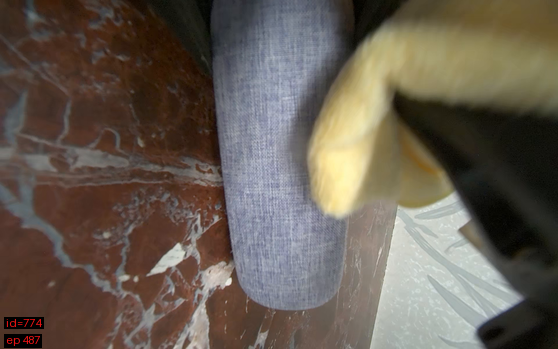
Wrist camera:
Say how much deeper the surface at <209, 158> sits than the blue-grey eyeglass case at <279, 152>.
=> roughly 22 millimetres
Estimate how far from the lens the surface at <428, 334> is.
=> roughly 449 millimetres
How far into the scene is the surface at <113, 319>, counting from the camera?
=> roughly 80 millimetres
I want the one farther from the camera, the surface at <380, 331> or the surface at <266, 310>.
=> the surface at <380, 331>
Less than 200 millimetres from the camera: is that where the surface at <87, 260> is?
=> yep
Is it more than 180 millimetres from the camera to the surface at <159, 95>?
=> nope
